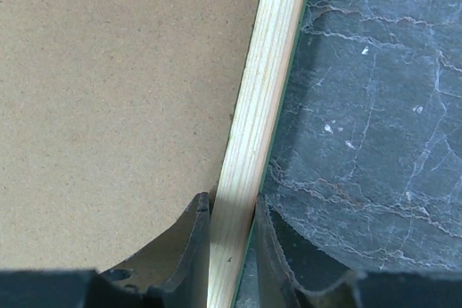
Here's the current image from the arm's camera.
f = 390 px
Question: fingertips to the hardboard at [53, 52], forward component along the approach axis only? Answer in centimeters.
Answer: Roughly 5.5 cm.

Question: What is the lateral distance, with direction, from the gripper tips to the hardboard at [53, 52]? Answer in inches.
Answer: Left 3.0 in.

